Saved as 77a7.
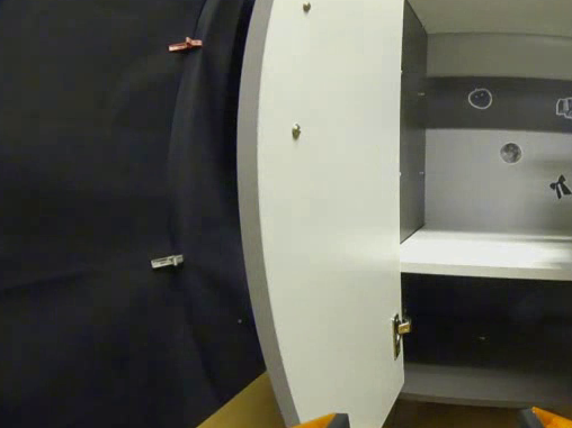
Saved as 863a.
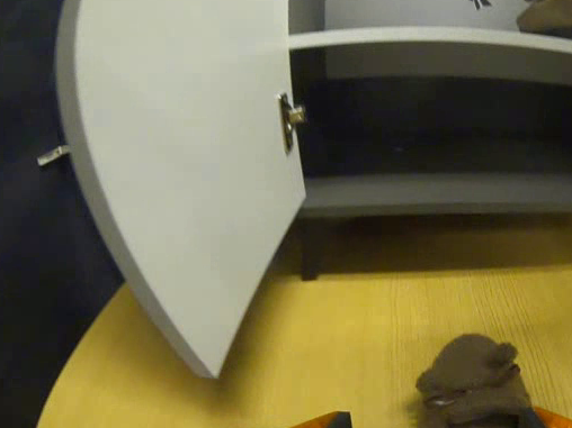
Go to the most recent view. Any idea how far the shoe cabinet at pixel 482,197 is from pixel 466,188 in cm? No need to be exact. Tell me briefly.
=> About 3 centimeters apart.
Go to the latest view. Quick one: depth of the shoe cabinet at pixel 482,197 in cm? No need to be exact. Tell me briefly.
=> 34 centimeters.
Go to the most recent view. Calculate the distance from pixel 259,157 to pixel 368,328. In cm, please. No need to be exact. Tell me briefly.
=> About 23 centimeters, straight-line.
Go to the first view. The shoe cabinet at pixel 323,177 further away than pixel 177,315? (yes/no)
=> No
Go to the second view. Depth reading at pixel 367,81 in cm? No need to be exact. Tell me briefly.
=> It's 58 centimeters away.
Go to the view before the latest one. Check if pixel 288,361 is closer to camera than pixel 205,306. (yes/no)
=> Yes
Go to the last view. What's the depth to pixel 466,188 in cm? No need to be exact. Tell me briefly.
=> Close to 36 centimeters.
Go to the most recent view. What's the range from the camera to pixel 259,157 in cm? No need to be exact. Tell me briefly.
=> Around 30 centimeters.
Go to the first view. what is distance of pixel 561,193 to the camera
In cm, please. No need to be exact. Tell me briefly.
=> Its depth is about 51 centimeters.
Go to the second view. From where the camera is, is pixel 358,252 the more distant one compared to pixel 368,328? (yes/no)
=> Yes
